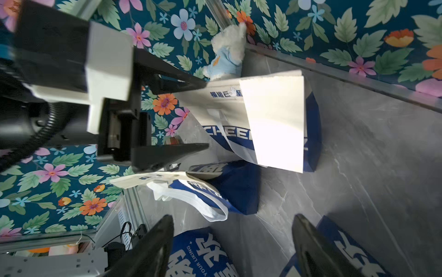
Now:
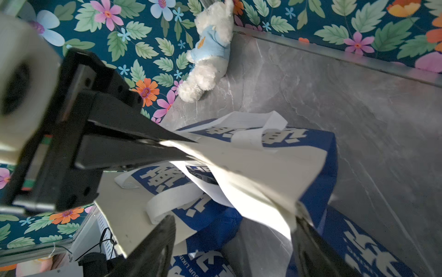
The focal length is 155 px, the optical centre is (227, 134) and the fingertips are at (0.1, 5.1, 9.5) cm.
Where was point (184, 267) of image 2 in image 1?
[193, 261]
